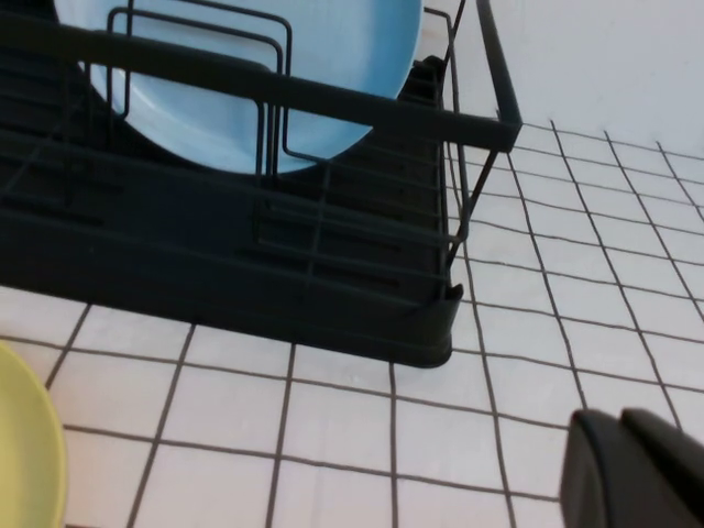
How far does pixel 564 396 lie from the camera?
11.83 inches

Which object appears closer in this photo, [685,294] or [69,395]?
[69,395]

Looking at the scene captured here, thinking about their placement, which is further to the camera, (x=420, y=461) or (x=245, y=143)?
(x=245, y=143)

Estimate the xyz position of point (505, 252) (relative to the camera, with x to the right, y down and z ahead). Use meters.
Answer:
(0.091, -0.011, 0.374)

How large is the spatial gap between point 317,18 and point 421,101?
139mm

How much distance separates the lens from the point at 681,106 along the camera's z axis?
1.665 ft

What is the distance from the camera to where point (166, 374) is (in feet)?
0.868

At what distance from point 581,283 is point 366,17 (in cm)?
18.4

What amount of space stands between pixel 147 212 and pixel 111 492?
143 mm

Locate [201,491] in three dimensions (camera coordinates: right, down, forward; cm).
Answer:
(-4.9, 7.6, 23.2)

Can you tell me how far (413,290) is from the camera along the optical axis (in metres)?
0.318

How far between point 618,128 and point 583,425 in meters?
0.469

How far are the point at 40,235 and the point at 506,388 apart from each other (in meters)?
0.217

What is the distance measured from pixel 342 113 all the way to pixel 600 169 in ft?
0.952

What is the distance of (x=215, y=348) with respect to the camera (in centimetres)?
27.9

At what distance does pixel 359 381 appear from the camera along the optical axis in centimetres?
28.1

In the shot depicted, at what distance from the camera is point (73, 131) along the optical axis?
362 millimetres

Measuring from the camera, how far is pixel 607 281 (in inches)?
14.72

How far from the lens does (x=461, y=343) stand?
1.022 ft

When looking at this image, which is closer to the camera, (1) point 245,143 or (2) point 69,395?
(2) point 69,395

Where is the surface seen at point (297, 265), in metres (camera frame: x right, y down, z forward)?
(-0.022, -0.003, 0.318)
